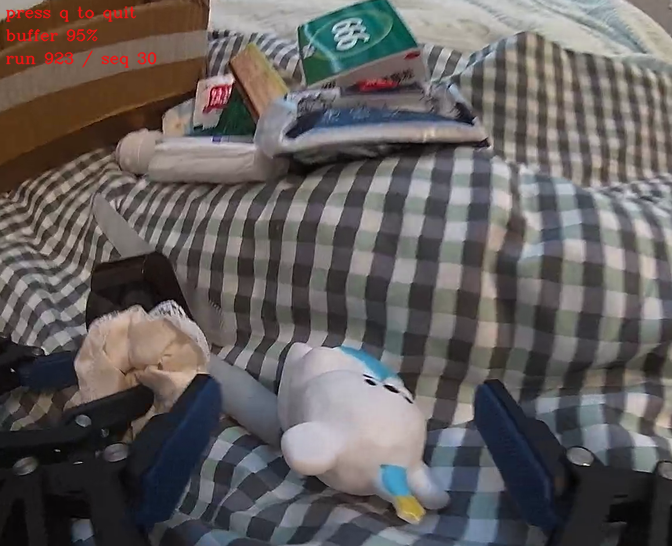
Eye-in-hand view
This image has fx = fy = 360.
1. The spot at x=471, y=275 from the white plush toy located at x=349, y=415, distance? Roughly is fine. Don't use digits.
Seven centimetres
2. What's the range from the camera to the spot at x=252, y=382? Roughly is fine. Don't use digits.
Sixteen centimetres
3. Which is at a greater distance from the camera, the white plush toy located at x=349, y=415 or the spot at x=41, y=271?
The spot at x=41, y=271
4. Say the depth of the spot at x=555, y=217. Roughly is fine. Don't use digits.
Fourteen centimetres
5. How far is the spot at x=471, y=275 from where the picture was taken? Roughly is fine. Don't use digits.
Thirteen centimetres
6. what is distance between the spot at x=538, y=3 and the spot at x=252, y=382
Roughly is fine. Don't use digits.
Seventy-four centimetres
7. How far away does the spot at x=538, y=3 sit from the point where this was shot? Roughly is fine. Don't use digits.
Forty-four centimetres
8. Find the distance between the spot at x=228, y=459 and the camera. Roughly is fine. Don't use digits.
Thirteen centimetres
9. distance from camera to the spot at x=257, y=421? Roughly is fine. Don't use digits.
Fifteen centimetres
